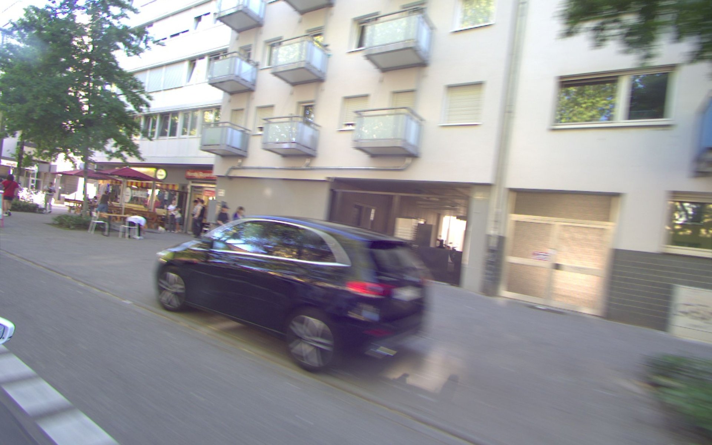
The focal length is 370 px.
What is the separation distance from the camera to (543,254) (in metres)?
9.89

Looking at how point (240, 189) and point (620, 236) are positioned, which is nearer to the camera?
point (620, 236)

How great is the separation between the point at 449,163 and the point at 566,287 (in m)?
4.51

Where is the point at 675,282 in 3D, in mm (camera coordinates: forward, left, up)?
(8038, -6971, -1063)

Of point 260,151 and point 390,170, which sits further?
point 260,151

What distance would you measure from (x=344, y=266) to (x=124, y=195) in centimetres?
2551

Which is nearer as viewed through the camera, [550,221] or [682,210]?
[550,221]

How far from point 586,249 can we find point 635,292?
1403 millimetres

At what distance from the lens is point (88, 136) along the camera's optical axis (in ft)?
48.0

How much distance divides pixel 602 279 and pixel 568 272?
755 millimetres

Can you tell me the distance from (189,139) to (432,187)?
13119mm

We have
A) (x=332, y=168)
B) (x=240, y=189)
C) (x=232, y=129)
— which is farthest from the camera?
(x=240, y=189)

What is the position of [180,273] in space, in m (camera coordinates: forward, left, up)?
(5.34, 2.58, -0.57)

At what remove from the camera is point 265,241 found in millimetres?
4544

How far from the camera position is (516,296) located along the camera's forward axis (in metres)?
10.2

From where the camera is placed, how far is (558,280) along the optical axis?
9663mm

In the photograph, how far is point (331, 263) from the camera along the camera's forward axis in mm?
3913

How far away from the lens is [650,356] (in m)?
6.11

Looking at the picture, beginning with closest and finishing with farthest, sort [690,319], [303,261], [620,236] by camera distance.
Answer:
[303,261]
[690,319]
[620,236]

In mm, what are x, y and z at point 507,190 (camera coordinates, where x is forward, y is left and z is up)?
(10201, -4188, 1141)

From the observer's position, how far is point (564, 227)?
9.68 m

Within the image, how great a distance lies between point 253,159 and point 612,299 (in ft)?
43.8

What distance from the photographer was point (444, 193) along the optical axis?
13.5m
